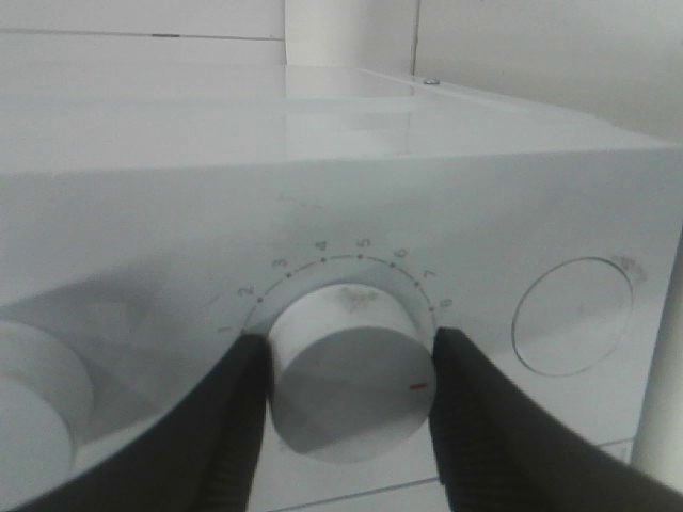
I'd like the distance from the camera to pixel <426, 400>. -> Around 10.9 centimetres.
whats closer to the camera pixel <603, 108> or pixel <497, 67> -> Pixel <603, 108>.
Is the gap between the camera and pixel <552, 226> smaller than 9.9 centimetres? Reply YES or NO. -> NO.
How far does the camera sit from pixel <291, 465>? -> Around 13.6 centimetres.
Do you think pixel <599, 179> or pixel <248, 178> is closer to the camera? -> Pixel <248, 178>.
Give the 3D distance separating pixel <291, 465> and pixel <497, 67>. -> Around 20.7 centimetres.
